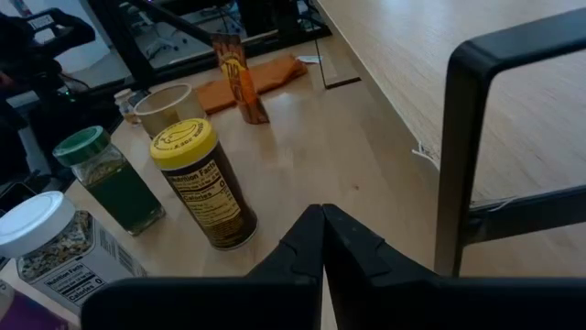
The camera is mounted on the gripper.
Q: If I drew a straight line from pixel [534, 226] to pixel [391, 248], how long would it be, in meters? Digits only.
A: 0.038
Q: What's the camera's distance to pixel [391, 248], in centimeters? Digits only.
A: 7.0
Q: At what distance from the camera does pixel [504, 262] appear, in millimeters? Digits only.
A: 197
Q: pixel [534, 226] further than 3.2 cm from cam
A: Yes.
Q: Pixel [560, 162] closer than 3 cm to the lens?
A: No.
